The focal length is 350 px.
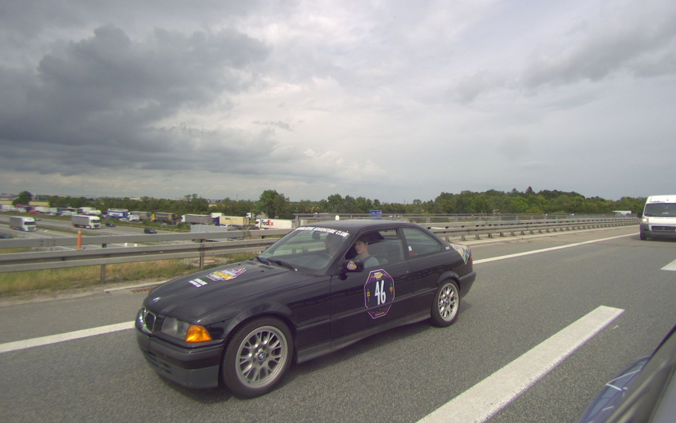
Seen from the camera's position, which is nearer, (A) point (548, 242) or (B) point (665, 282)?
(B) point (665, 282)

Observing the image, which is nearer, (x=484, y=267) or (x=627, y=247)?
(x=484, y=267)

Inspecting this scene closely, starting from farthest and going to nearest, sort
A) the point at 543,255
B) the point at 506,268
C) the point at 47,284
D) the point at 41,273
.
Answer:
the point at 543,255
the point at 506,268
the point at 41,273
the point at 47,284

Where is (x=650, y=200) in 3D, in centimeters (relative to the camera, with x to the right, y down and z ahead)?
(1725, -57, 1976)

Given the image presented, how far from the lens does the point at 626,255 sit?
11791 mm

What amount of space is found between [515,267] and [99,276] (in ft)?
31.7

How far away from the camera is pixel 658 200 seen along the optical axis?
63.9 feet

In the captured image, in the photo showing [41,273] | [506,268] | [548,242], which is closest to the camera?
[41,273]

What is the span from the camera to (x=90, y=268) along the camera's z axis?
8.14 metres

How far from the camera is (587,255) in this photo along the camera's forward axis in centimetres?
1155

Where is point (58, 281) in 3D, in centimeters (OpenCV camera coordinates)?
(-544, 131, 682)

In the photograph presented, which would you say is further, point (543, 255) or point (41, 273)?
point (543, 255)

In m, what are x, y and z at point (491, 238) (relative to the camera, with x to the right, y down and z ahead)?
(7.27, 1.21, 16.87)

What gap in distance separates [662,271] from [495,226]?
28.5ft

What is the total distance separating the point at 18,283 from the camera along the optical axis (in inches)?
271

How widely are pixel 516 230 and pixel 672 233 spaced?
706cm

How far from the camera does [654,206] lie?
795 inches

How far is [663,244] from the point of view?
15.7m

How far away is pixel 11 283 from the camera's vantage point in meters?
6.79

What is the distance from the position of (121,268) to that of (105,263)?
1395mm

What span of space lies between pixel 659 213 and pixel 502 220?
831 cm

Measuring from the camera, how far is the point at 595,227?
2833cm

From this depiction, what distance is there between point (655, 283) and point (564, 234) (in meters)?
15.9
